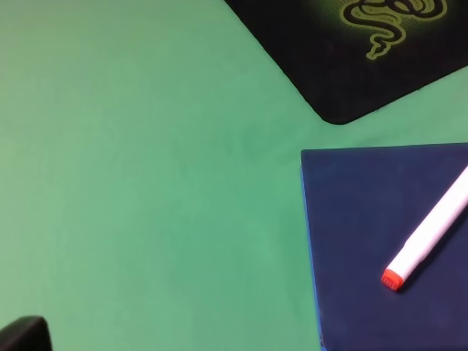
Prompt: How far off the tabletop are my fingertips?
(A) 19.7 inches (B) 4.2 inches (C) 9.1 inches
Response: (C)

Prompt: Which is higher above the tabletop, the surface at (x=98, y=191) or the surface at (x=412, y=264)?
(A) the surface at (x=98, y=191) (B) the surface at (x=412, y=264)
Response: (B)

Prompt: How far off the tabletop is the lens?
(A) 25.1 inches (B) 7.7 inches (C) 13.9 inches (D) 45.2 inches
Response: (C)

